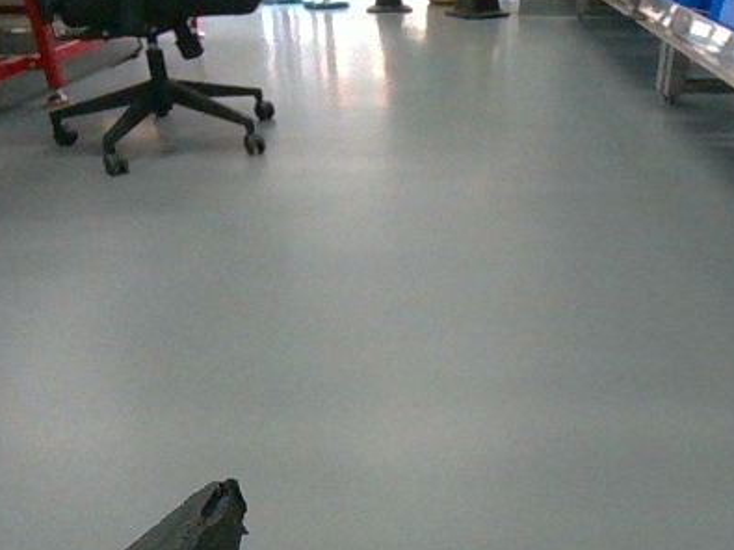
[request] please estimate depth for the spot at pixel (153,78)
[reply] Approximately 230 centimetres.
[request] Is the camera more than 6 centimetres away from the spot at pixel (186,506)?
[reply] Yep.
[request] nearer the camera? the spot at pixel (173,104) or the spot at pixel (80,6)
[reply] The spot at pixel (80,6).
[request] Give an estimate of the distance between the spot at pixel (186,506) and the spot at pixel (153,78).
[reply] Approximately 235 centimetres.
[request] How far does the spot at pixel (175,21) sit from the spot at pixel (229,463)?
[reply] Approximately 147 centimetres.
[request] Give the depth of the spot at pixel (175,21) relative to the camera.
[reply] Approximately 211 centimetres.
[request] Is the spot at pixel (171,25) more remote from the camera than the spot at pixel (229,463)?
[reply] Yep.
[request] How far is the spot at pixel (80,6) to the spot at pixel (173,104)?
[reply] Approximately 50 centimetres.
